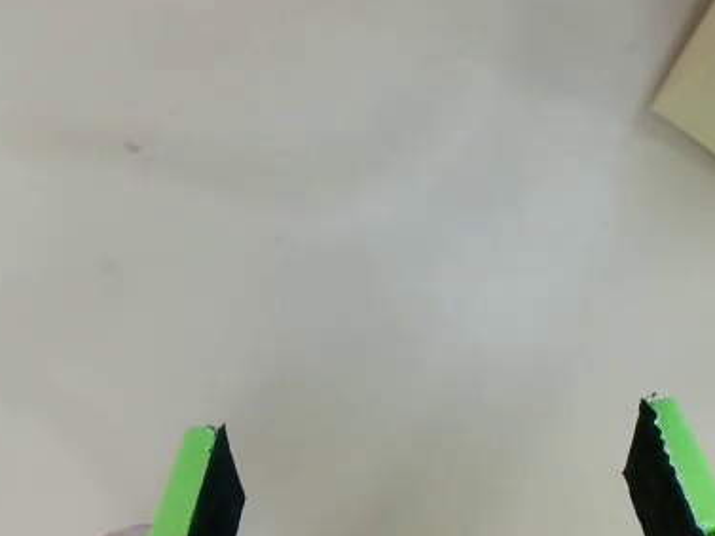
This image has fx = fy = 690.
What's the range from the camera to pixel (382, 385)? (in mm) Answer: 350 mm.
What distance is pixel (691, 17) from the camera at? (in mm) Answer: 361 mm.
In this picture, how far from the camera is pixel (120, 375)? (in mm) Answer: 350 mm.
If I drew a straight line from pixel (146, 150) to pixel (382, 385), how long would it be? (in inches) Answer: 7.0 in.
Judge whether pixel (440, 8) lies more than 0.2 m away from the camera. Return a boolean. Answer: True
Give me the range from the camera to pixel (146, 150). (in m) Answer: 0.357 m.
